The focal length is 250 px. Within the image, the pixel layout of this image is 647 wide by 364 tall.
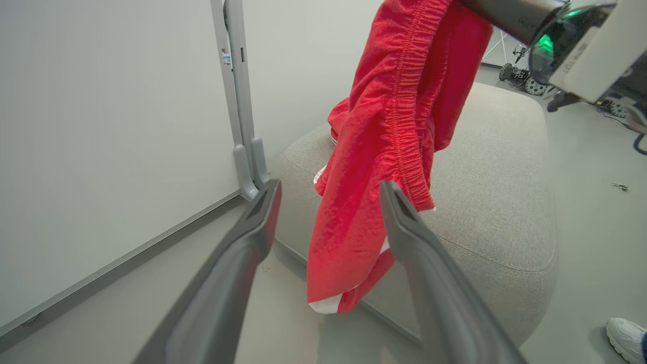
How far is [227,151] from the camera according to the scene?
0.73 metres

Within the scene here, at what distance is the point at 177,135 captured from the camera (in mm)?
592

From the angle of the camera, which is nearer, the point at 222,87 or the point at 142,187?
the point at 142,187

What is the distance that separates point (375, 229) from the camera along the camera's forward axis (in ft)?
0.67

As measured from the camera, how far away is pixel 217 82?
62.7 cm

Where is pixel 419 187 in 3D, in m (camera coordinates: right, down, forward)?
(0.072, 0.011, 0.186)

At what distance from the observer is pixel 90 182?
47.7cm

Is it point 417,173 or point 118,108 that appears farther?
point 118,108

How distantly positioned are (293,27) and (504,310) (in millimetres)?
845

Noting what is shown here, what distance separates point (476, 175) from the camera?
18.19 inches

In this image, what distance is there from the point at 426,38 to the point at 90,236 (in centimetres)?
71.2

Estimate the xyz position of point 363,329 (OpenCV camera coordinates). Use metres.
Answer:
(0.089, 0.358, 0.554)

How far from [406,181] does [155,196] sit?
0.64 meters

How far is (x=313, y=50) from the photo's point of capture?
0.86 meters

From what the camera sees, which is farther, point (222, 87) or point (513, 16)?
point (222, 87)

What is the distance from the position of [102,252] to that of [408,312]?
2.207 feet

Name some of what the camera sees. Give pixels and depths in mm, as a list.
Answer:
- hanging garment (384, 126): 190 mm

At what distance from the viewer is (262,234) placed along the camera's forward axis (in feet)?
0.27
